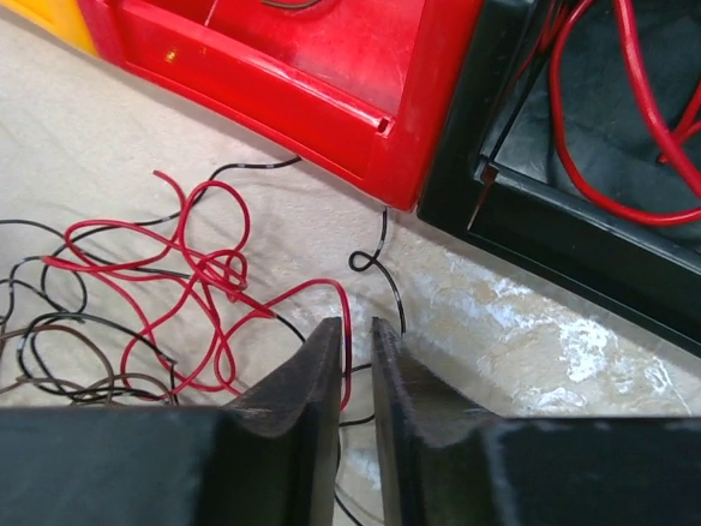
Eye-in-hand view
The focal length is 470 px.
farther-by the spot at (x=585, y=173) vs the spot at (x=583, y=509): 120 mm
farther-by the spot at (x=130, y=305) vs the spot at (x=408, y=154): 76 mm
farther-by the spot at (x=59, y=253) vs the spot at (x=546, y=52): 56 mm
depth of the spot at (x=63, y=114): 204 mm
